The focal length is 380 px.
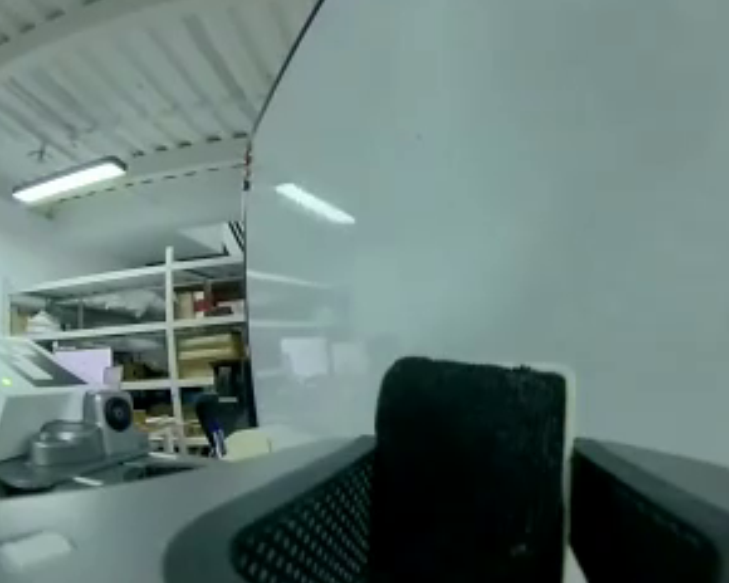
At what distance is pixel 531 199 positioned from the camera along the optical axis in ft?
0.67

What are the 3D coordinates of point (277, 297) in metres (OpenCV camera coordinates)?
(-0.154, 0.012, 0.697)

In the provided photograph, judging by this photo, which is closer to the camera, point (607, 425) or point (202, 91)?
point (607, 425)

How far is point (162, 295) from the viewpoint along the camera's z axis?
406.0cm

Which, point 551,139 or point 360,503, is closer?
point 360,503

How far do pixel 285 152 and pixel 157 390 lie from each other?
2.87 m

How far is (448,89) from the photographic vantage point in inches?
10.72

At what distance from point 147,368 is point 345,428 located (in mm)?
4275

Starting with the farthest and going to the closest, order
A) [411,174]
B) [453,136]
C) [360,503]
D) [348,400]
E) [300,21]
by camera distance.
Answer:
[300,21], [348,400], [411,174], [453,136], [360,503]

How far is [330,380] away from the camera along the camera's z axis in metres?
0.48

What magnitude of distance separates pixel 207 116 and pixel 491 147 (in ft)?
10.93

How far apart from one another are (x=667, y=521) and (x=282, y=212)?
26.83 inches

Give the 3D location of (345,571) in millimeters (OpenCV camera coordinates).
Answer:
(-9, 75, 94)

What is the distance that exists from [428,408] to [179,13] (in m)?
2.38

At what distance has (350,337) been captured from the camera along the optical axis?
0.42 metres

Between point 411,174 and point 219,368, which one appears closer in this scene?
point 411,174

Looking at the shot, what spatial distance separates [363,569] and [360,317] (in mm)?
305

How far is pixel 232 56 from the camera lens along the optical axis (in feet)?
7.54

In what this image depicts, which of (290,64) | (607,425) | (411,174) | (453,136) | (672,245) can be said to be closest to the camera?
(672,245)

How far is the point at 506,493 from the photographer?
92 millimetres

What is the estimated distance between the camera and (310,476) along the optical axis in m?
0.09

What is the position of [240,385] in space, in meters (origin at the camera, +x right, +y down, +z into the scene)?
(-0.499, 0.371, 1.549)

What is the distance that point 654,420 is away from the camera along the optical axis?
14.2cm
